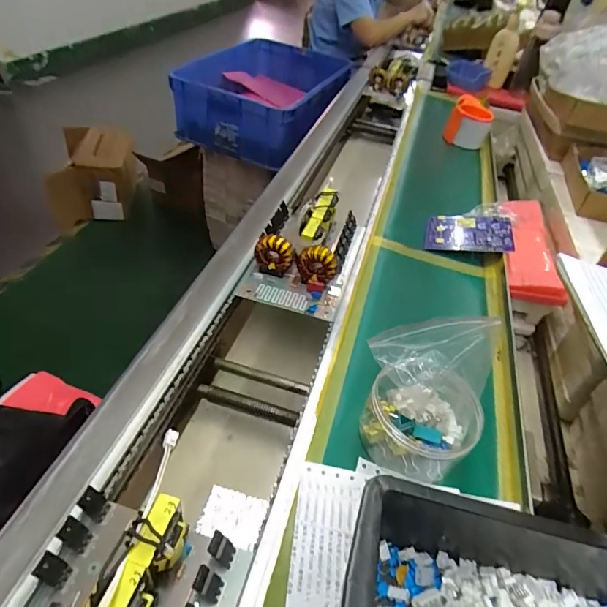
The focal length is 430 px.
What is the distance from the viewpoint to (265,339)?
0.65 m

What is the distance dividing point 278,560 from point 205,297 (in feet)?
0.96

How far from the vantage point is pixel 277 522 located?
33.9cm

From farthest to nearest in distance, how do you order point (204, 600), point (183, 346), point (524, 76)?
point (524, 76) > point (183, 346) > point (204, 600)

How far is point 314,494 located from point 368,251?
365 millimetres

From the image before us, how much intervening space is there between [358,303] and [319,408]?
6.06 inches

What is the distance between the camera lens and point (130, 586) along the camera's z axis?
0.26m

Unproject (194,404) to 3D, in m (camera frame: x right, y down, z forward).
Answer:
(-0.134, 0.124, 0.525)

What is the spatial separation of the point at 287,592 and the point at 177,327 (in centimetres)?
27.6

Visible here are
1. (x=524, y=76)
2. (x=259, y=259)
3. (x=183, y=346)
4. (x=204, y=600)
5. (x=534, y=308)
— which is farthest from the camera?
(x=524, y=76)

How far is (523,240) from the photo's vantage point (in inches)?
25.53

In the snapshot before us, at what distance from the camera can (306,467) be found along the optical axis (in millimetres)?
364

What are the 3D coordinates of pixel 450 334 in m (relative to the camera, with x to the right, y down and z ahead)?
(0.123, 0.026, 0.359)

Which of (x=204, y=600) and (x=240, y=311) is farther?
(x=240, y=311)

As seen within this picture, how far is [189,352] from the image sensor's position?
1.498ft

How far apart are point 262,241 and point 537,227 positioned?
464mm

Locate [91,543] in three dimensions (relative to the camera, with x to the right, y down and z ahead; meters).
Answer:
(-0.160, 0.180, 0.323)

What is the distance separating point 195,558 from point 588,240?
0.69m

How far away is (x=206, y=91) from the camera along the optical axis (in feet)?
4.31

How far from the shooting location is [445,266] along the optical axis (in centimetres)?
61.1

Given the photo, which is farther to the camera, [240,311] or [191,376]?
[240,311]

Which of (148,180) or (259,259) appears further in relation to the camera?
(148,180)

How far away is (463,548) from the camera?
0.29 m
